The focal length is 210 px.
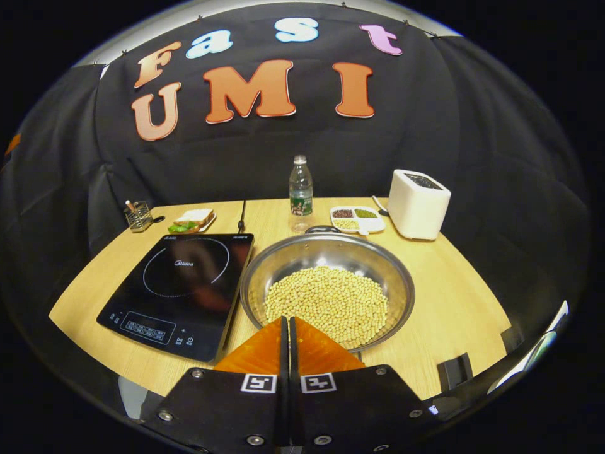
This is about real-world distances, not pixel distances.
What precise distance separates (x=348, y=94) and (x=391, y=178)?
44.4cm

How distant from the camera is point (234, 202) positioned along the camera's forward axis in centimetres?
76.3

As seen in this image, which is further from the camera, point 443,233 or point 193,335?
point 443,233

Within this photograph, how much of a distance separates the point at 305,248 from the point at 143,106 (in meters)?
1.00

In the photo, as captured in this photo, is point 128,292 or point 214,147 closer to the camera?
point 128,292

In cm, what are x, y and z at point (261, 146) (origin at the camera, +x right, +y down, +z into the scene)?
(-15.2, -35.1, 70.8)

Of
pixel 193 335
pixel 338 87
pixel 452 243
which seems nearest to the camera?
pixel 193 335

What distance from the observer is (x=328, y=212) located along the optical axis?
646 mm

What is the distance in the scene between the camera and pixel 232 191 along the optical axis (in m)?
0.80

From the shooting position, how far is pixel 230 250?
37.9cm

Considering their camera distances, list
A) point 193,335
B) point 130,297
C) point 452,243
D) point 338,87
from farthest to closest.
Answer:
point 452,243 → point 338,87 → point 130,297 → point 193,335

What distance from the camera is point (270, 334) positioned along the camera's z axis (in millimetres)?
110

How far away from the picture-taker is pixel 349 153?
2.463 feet

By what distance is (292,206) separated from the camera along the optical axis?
50.7 cm

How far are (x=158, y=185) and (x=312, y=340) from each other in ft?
3.24

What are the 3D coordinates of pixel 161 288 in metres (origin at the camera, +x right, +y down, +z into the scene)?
(-0.236, 0.117, 0.265)

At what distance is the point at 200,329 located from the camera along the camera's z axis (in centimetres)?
20.8

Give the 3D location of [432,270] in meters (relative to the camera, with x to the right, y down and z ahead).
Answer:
(0.284, 0.102, 0.364)

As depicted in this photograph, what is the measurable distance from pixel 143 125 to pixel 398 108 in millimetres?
1121

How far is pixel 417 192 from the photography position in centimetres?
41.8

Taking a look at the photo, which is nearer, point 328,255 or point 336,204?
point 328,255

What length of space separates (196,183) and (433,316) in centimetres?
93.1

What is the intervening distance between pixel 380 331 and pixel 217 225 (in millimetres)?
541
